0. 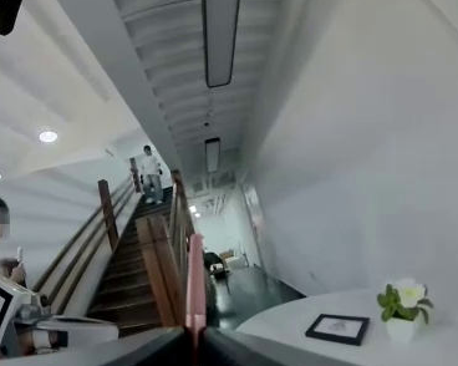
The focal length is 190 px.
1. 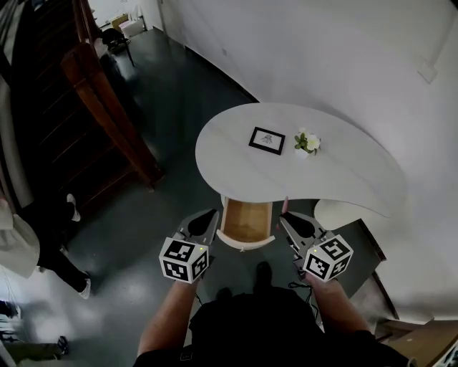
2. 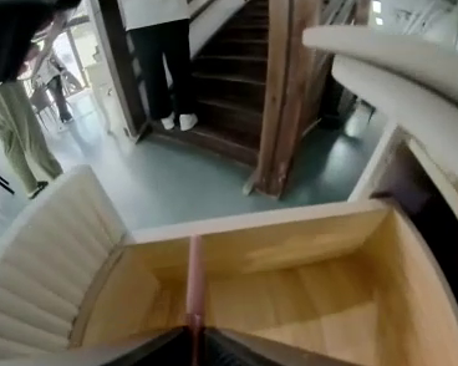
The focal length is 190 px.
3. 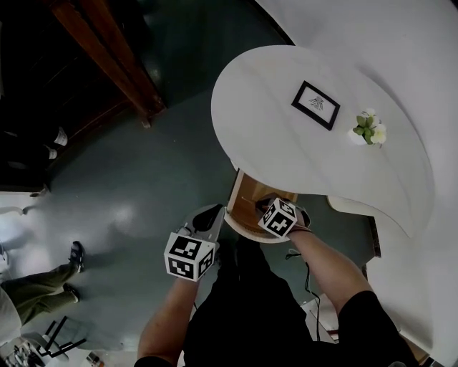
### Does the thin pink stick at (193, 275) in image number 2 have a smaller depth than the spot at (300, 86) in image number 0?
yes

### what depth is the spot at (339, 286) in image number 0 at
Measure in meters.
1.30 m

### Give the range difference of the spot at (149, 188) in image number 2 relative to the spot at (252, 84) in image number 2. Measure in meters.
-0.17 m

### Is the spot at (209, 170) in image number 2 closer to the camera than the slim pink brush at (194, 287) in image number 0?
no

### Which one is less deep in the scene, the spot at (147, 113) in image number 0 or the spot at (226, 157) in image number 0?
the spot at (147, 113) in image number 0

